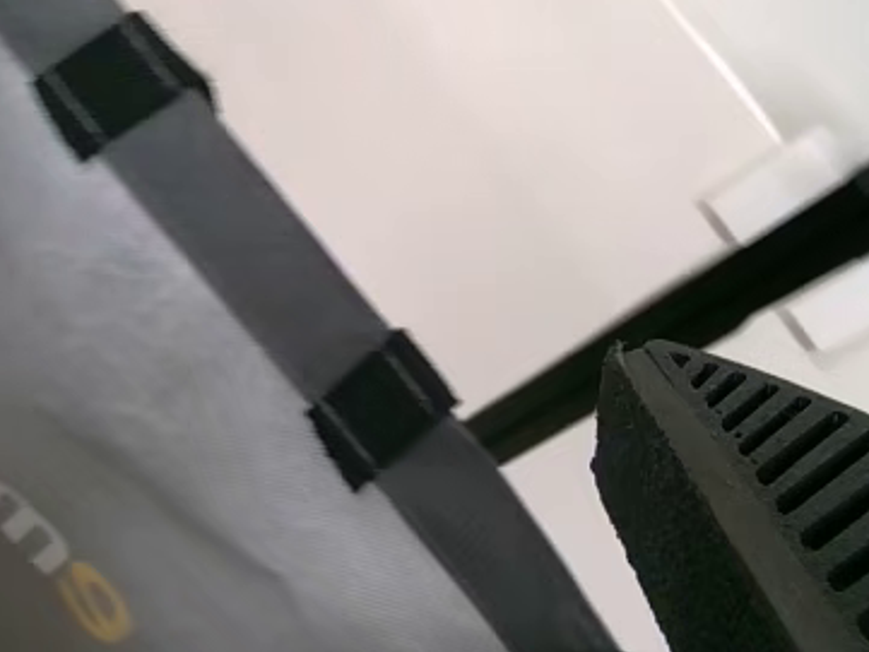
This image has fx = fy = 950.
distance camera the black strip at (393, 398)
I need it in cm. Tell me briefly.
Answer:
24.5 centimetres, roughly.
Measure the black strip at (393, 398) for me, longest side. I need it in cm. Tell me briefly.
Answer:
Maybe 3.7 centimetres.
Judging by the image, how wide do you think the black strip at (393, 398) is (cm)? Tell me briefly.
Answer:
It's about 2.6 centimetres across.
